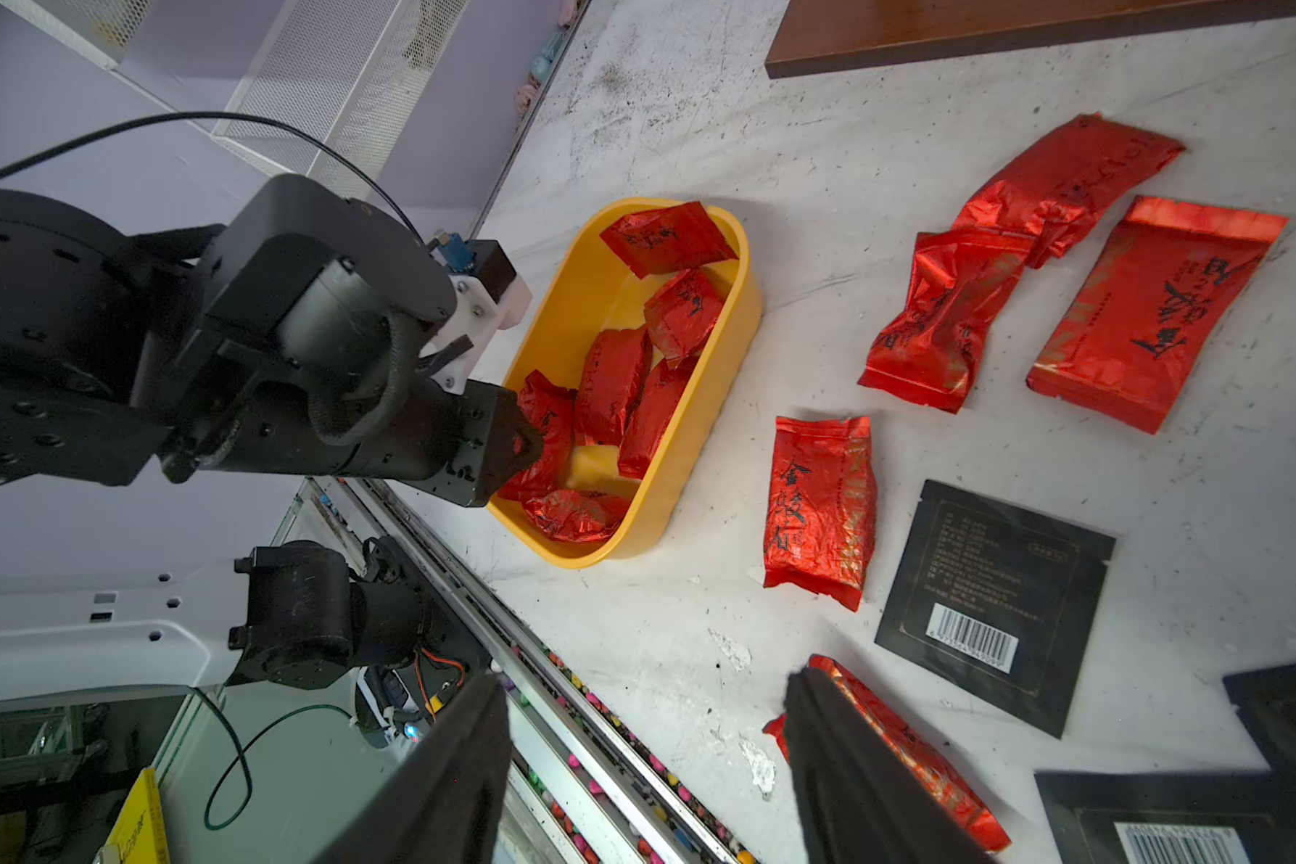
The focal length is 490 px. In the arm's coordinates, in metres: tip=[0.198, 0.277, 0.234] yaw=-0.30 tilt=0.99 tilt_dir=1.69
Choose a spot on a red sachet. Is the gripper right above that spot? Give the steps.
Red sachet: at (1181, 257)
Going straight down, the gripper lands at: (853, 667)
Error right in the image ≈ 0.176 m
Error up in the image ≈ 0.169 m
Image right, in the arm's axes = (cos(yaw), sin(yaw)) = (cos(-0.30), sin(-0.30)) = (0.955, -0.296)
Image up, in the arm's axes = (-sin(yaw), cos(yaw)) = (0.296, 0.955)
Move = error right × image right + error up × image up = 0.176 × (0.955, -0.296) + 0.169 × (0.296, 0.955) = (0.218, 0.109) m
Target = tip + move = (0.198, 0.277) + (0.218, 0.109) = (0.416, 0.386) m
Distance to move = √(0.218² + 0.109²) = 0.244 m
Lined up (within 0.02 m)? 0.244 ≥ 0.02, so no
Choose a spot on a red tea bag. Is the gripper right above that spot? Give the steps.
Red tea bag: at (967, 263)
Going straight down, the gripper lands at: (853, 667)
Error right in the image ≈ 0.094 m
Error up in the image ≈ 0.187 m
Image right, in the arm's axes = (cos(yaw), sin(yaw)) = (cos(-0.30), sin(-0.30)) = (0.955, -0.296)
Image up, in the arm's axes = (-sin(yaw), cos(yaw)) = (0.296, 0.955)
Move = error right × image right + error up × image up = 0.094 × (0.955, -0.296) + 0.187 × (0.296, 0.955) = (0.145, 0.151) m
Target = tip + move = (0.198, 0.277) + (0.145, 0.151) = (0.343, 0.428) m
Distance to move = √(0.145² + 0.151²) = 0.209 m
Lined up (within 0.02 m)? 0.209 ≥ 0.02, so no
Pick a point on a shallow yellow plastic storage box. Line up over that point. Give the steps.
Shallow yellow plastic storage box: at (595, 299)
Going straight down, the gripper lands at: (853, 667)
Error right in the image ≈ -0.160 m
Error up in the image ≈ 0.260 m
Image right, in the arm's axes = (cos(yaw), sin(yaw)) = (cos(-0.30), sin(-0.30)) = (0.955, -0.296)
Image up, in the arm's axes = (-sin(yaw), cos(yaw)) = (0.296, 0.955)
Move = error right × image right + error up × image up = -0.160 × (0.955, -0.296) + 0.260 × (0.296, 0.955) = (-0.076, 0.296) m
Target = tip + move = (0.198, 0.277) + (-0.076, 0.296) = (0.122, 0.573) m
Distance to move = √((-0.076)² + 0.296²) = 0.306 m
Lined up already (within 0.02 m)? 0.306 ≥ 0.02, so no
